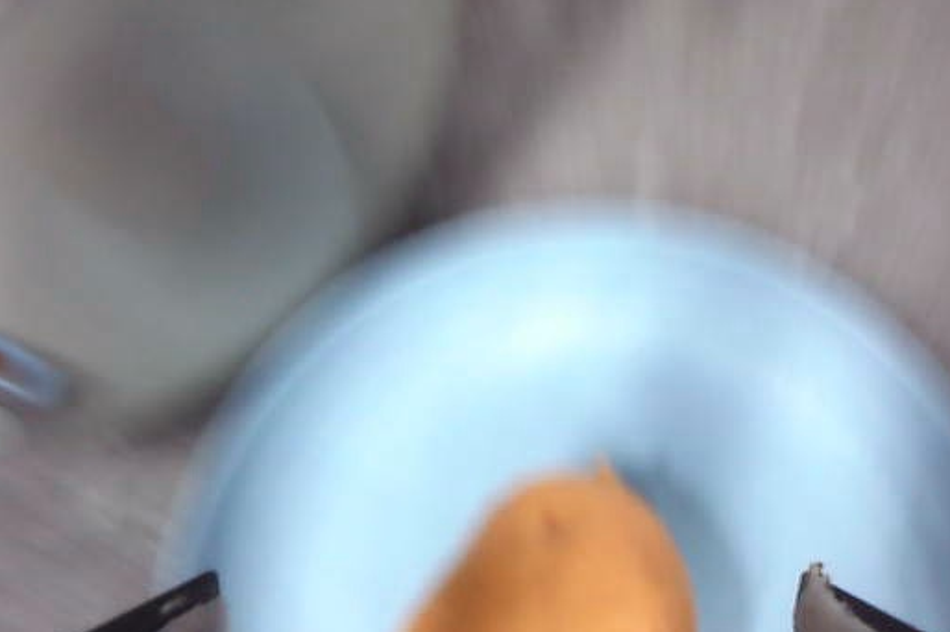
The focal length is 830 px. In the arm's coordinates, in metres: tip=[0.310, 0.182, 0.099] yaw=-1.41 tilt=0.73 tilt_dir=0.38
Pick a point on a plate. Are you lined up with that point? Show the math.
Plate: at (511, 348)
Going straight down, the gripper lands at: (534, 614)
Error right in the picture ≈ -0.014 m
Error up in the picture ≈ 0.077 m
Picture right, in the arm's axes = (cos(yaw), sin(yaw)) = (cos(-1.41), sin(-1.41)) = (0.160, -0.987)
Picture up, in the arm's axes = (-sin(yaw), cos(yaw)) = (0.987, 0.160)
Move = error right * picture right + error up * picture up = -0.014 * (0.160, -0.987) + 0.077 * (0.987, 0.160) = (0.074, 0.026) m
Target = tip + move = (0.310, 0.182) + (0.074, 0.026) = (0.384, 0.208) m
Length of the move = sqrt(0.074^2 + 0.026^2) = 0.078 m
Lined up (within 0.02 m)? 0.078 >= 0.02, so no
